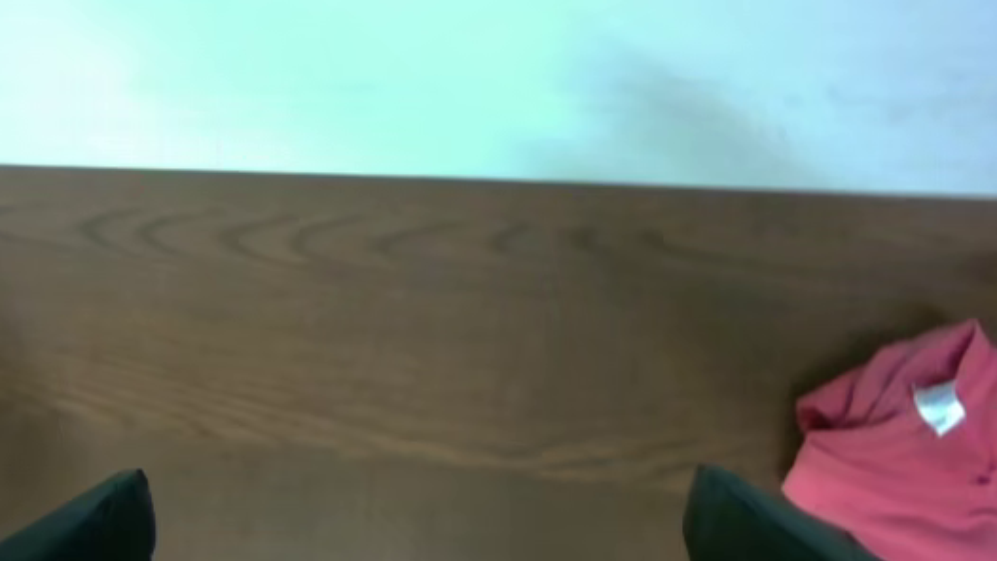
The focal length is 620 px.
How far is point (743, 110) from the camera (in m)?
0.609
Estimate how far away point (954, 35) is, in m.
0.513
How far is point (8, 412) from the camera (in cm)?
68.1
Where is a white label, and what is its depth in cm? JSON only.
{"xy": [941, 410], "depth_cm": 46.1}
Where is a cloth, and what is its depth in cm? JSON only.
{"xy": [906, 474], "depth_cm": 45.6}
